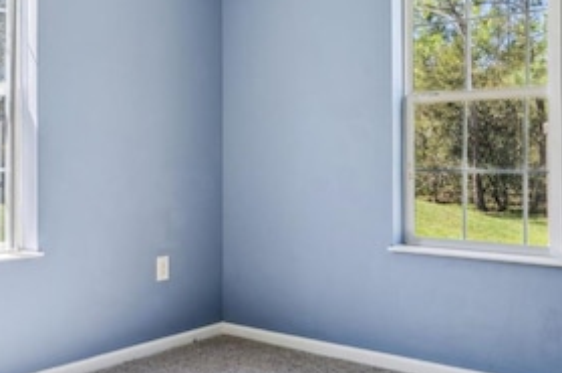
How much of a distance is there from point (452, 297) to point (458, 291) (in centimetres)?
4

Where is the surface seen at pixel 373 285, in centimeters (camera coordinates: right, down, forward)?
(47, 51, 375)

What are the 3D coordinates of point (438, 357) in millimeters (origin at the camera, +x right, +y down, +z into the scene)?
(754, 832, 3545)

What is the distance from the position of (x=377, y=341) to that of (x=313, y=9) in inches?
71.0

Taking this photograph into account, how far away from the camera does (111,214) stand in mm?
3668

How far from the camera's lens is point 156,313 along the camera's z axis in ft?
12.9

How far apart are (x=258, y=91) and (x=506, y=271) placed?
5.56 feet

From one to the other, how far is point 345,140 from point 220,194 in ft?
3.02

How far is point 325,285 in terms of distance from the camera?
12.9 feet

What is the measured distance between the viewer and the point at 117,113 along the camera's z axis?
12.1ft

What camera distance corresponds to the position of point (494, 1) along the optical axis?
343 cm

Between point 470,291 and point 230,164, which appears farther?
point 230,164

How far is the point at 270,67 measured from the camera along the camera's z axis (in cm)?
410

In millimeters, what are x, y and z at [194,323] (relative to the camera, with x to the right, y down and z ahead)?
(-517, 808, 4193)

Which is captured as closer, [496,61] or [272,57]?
[496,61]

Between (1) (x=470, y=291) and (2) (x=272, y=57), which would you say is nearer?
(1) (x=470, y=291)

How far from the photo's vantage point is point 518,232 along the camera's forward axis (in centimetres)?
340

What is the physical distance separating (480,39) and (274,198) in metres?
1.40

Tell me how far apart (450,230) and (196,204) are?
145 cm

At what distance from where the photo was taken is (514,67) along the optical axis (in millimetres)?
3378

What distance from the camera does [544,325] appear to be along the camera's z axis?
3243mm
